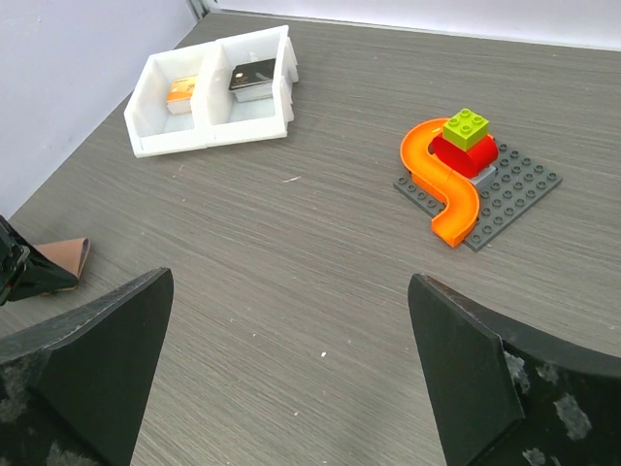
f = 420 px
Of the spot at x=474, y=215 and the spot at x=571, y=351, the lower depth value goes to the spot at x=571, y=351.
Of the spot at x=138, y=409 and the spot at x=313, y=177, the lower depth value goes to the spot at x=138, y=409.
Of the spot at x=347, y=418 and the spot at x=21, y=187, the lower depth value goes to the spot at x=347, y=418.
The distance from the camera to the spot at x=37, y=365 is seven centimetres.
